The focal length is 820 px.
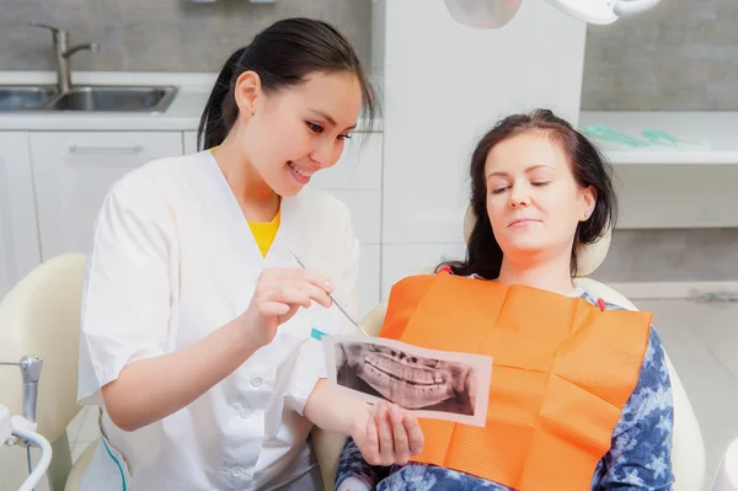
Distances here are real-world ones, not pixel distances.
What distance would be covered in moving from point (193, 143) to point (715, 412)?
200 centimetres

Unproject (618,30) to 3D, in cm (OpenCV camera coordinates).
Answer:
(102, -88, 338)

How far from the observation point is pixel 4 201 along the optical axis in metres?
2.82

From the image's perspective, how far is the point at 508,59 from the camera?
2.84m

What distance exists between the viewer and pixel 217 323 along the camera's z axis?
1.34 metres

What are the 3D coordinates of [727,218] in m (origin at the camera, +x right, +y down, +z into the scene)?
(1.57, -0.12, 3.60)

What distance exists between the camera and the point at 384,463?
4.08 ft

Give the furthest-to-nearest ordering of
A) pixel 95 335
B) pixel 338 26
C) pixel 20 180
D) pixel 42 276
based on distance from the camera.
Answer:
pixel 338 26 > pixel 20 180 > pixel 42 276 > pixel 95 335

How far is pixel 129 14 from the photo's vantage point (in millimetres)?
3250

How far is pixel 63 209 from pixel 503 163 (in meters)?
1.85

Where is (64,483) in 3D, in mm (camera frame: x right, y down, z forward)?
(-581, 453, 1571)

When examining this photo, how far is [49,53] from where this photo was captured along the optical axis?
327 centimetres

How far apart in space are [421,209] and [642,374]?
1664 mm

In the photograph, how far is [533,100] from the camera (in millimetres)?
2898

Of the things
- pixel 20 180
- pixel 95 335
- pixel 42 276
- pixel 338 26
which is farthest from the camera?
pixel 338 26

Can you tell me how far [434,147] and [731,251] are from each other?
1.67m

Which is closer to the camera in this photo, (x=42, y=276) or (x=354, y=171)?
(x=42, y=276)

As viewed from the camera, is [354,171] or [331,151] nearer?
[331,151]

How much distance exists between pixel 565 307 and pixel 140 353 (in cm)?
74

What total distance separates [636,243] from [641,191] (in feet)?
0.92

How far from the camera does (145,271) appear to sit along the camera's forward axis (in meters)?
1.28

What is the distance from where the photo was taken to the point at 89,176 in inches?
112

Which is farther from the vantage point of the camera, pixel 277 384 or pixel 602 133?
pixel 602 133
